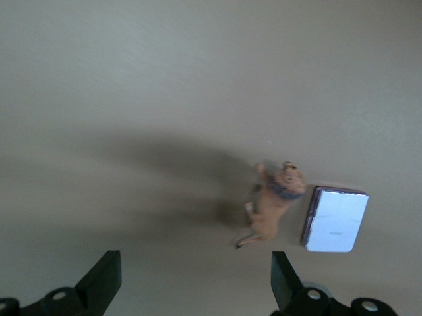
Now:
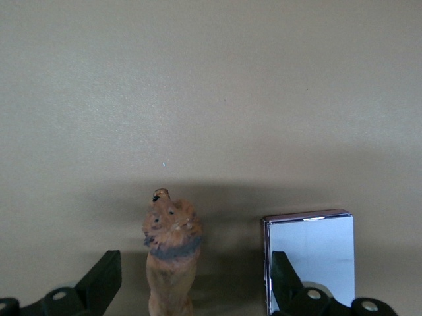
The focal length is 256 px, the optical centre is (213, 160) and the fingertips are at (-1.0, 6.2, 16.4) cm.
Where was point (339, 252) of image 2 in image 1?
[354, 215]
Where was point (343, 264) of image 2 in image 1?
[354, 223]
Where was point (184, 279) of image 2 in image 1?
[285, 212]
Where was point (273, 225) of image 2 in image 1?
[324, 192]
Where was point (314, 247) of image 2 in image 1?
[342, 209]
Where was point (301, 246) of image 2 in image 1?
[335, 207]
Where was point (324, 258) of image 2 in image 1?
[345, 217]
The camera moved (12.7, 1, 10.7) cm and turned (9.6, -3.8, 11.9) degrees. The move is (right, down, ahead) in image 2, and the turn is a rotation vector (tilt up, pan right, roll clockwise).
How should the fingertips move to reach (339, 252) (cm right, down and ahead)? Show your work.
Same point in image 1: (354, 215)
Lens distortion: small
Without the rotation = (354, 215) rotated by (-9.6, 3.8, -11.9) degrees = (398, 229)
Shift in x = 398 − 339 = 59 px
Pixels from centre = 398 − 213 = 185 px
Depth = (focal length × move right − pixels from centre × move ahead) ÷ shift = (256 × 12.7 − 185 × 10.7) ÷ 59 = (3251.2 − 1979.5) ÷ 59 = 1271.7 ÷ 59 = 21.6 cm
Right of the camera = (x − centre x) × depth ÷ focal length = (339 − 213) × 21.6 ÷ 256 = 10.6 cm
Down from the camera = (y − centre y) × depth ÷ focal length = (252 − 160) × 21.6 ÷ 256 = 7.8 cm
Offset = (right, down, depth) − fingertips = (10.6, 7.8, 21.6) − (-1.0, 6.2, 16.4) = (11.6, 1.6, 5.2) cm
Is that point where the fingertips would close? no
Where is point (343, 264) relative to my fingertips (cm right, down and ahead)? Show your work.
Same point in image 1: (354, 223)
Lens distortion: small
Without the rotation = (354, 223) rotated by (-9.6, 3.8, -11.9) degrees = (400, 238)
Shift in x = 400 − 343 = 57 px
Pixels from centre = 400 − 213 = 187 px
Depth = (focal length × move right − pixels from centre × move ahead) ÷ shift = (256 × 12.7 − 187 × 10.7) ÷ 57 = (3251.2 − 2000.9) ÷ 57 = 1250.3 ÷ 57 = 21.9 cm
Right of the camera ≈ 11.3 cm
Down from the camera ≈ 9.0 cm
Offset = (right, down, depth) − fingertips = (11.3, 9.0, 21.9) − (-1.0, 6.2, 16.4) = (12.3, 2.8, 5.5) cm
Is that point where the fingertips would close? no
